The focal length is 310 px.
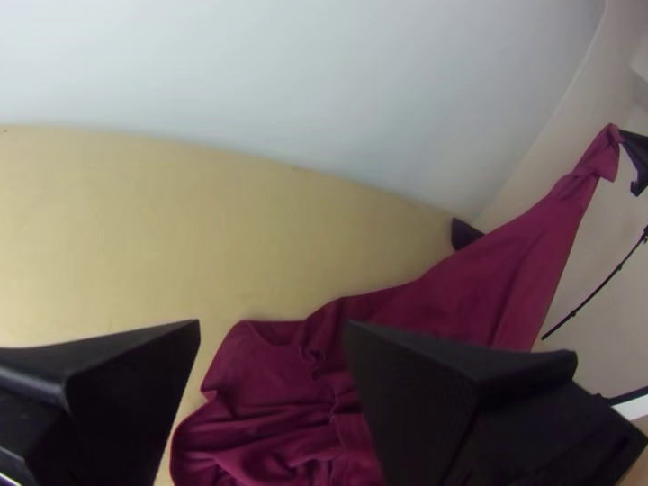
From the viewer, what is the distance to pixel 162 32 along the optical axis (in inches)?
16.34

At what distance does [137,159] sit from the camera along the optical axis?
398 mm

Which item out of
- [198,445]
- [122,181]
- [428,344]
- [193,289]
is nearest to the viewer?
[428,344]

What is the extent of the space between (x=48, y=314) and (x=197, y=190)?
0.273 meters

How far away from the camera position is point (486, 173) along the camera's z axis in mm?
1020

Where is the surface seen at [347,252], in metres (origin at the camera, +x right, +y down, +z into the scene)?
(0.038, 0.015, 0.487)

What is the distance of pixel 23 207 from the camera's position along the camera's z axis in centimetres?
23.9

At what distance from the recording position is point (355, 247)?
50.7 cm

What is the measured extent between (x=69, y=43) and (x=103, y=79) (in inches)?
4.44

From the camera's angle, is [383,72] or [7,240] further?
[383,72]

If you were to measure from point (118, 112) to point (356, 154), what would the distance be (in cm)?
57.5

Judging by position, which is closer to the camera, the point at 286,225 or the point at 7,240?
the point at 7,240

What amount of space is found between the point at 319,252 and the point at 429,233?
0.364m

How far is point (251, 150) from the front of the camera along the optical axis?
67.1 cm

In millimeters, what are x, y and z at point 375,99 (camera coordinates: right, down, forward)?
(133, -336, 675)

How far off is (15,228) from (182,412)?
27.9 cm

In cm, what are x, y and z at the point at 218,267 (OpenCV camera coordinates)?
(-12.0, 2.8, 34.0)

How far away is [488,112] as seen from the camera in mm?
804

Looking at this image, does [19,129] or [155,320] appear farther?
[19,129]

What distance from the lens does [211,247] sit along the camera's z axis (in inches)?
14.04

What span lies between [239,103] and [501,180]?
1030 mm

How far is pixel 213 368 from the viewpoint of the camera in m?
0.253

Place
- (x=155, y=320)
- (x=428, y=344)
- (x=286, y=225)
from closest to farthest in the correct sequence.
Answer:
1. (x=428, y=344)
2. (x=155, y=320)
3. (x=286, y=225)
